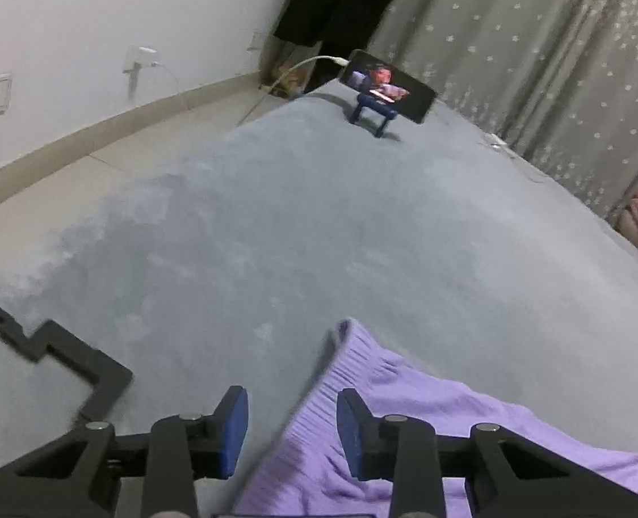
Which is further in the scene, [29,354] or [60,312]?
[60,312]

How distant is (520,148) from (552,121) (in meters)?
0.254

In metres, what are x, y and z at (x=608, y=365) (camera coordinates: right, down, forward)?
(0.362, 0.121, 0.425)

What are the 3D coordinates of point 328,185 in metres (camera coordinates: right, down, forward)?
(0.010, -0.073, 0.420)

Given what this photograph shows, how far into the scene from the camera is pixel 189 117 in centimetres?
150.0

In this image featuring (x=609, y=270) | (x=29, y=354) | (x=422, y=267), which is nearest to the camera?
(x=29, y=354)

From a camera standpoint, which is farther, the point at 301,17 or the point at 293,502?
the point at 301,17

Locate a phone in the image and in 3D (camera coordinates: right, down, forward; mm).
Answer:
[389, 85], at (124, -302, 689)

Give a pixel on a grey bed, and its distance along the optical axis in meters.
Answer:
[346,246], 0.347 meters

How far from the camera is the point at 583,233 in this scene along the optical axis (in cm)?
89.7

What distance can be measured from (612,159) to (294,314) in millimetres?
2507

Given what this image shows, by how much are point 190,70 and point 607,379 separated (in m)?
1.542

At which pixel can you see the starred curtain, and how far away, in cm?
[573, 36], 170.3 cm

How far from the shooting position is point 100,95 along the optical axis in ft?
3.292

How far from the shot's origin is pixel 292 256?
0.980 ft

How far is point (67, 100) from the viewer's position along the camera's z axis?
87.9 cm

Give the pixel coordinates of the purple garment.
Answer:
[452,407]

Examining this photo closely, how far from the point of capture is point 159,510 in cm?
5.7

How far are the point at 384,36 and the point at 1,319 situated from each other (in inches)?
89.39

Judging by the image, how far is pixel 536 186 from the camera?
3.345 ft

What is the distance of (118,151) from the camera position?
1.140m
